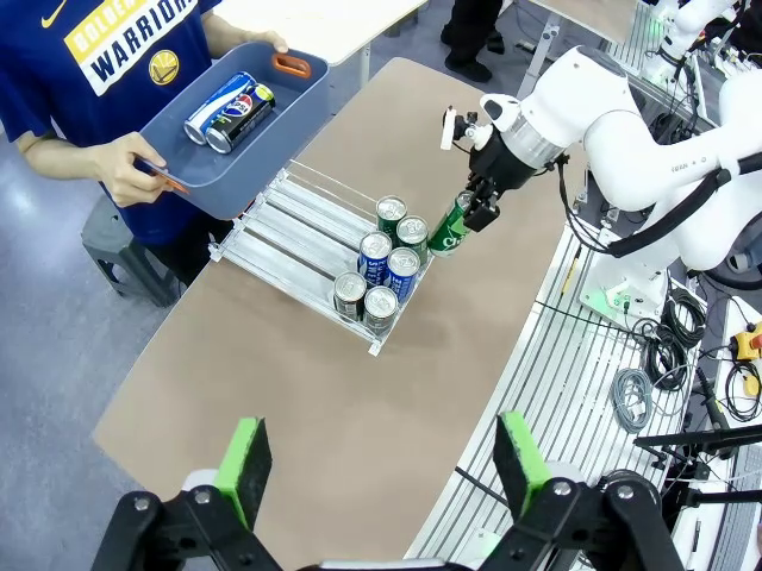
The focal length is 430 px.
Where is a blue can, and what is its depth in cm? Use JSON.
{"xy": [403, 264], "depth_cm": 66.9}
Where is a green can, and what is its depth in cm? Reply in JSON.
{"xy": [450, 231], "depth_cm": 68.4}
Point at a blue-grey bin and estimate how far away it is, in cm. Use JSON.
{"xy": [220, 183], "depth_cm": 52.9}
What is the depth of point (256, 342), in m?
0.750
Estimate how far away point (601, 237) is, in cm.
104.5
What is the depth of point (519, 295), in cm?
82.4
